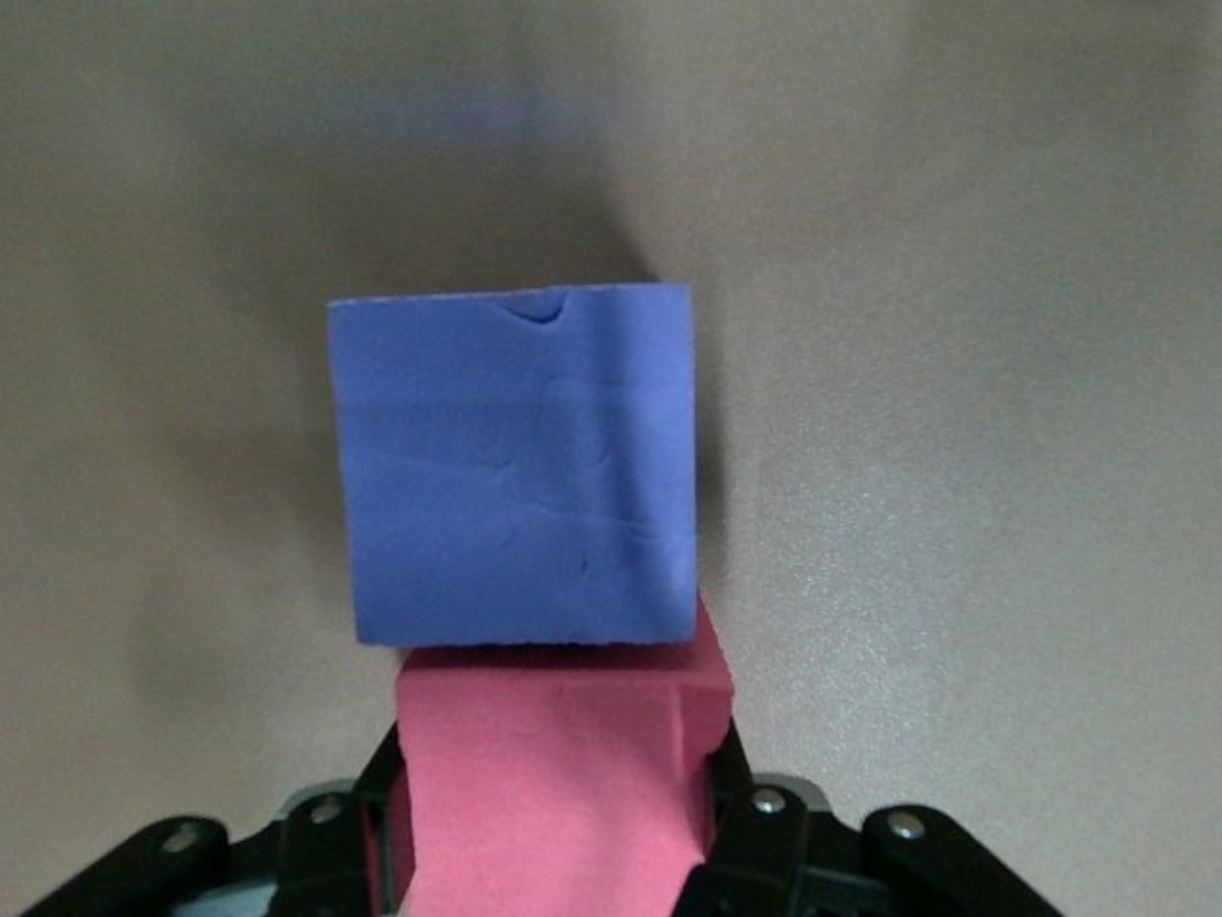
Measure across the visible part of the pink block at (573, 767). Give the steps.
Real size ≈ 5.1 cm
Edge pixels: (409, 776), (703, 760)
Size in pixels = √((703 − 409)² + (776 − 760)²) = 294 px
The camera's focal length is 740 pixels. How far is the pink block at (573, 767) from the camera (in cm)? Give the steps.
Depth = focal length × real size ÷ size in pixels = 740 × 5.1 ÷ 294 = 12.8 cm
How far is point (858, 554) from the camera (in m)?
0.181
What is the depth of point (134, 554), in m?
0.187
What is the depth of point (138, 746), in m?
0.197
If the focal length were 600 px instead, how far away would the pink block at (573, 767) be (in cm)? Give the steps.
Depth = focal length × real size ÷ size in pixels = 600 × 5.1 ÷ 294 = 10.4 cm
